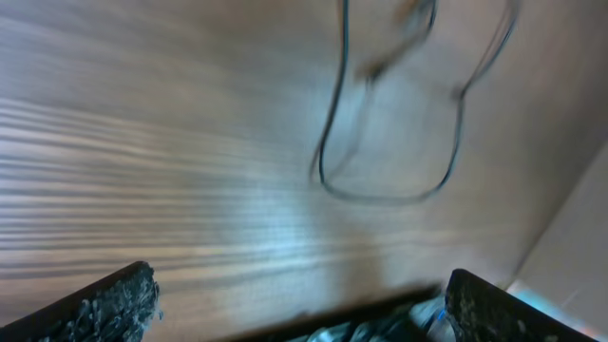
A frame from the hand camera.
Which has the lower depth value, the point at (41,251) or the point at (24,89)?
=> The point at (24,89) is closest.
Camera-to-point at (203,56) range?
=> That's 19.1 centimeters.
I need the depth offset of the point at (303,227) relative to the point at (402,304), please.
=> Estimated -20.7 centimeters.
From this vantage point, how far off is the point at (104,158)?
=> 18.8 centimeters, roughly.
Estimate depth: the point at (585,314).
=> It's 68.6 centimeters away.
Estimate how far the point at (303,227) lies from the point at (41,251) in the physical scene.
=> Close to 20.1 centimeters.
